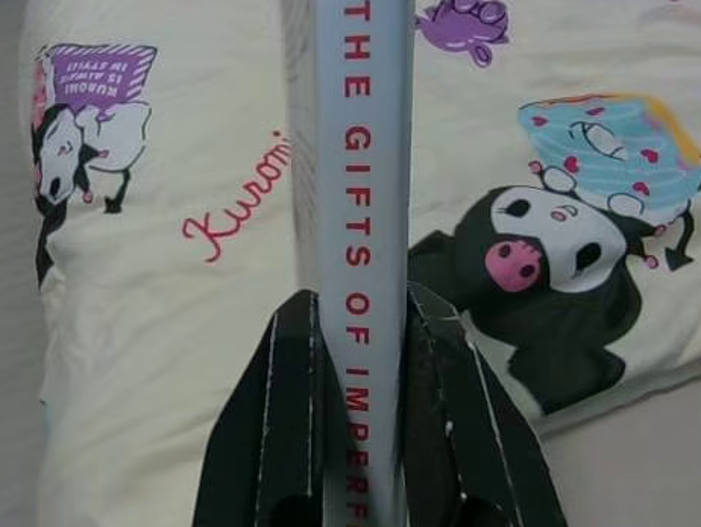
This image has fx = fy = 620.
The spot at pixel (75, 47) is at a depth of 23.3 inches.
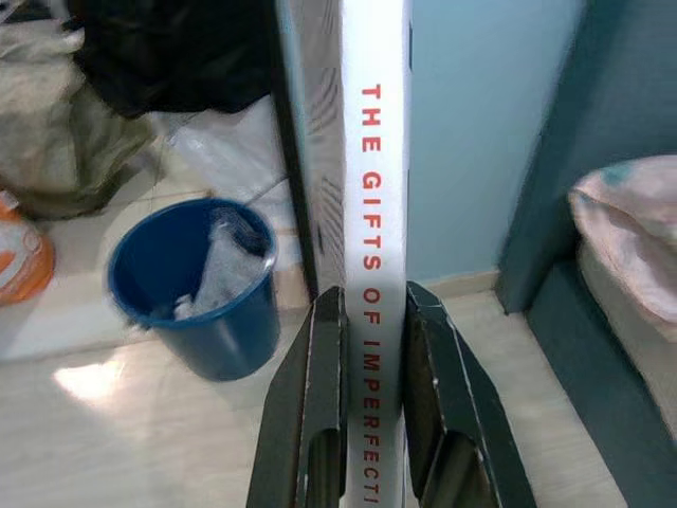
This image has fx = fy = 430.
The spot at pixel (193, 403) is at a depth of 33.2 inches.
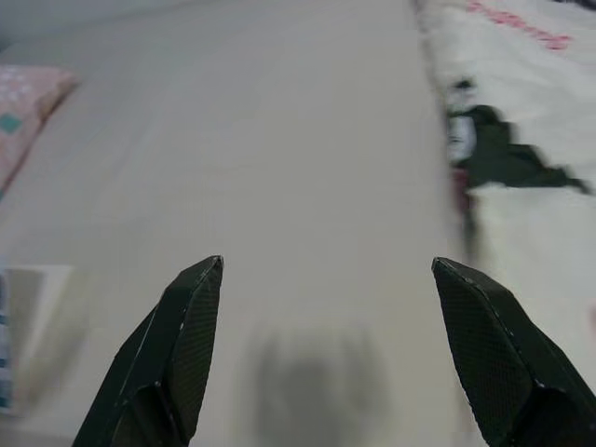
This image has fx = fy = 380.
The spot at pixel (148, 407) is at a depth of 2.7 inches.
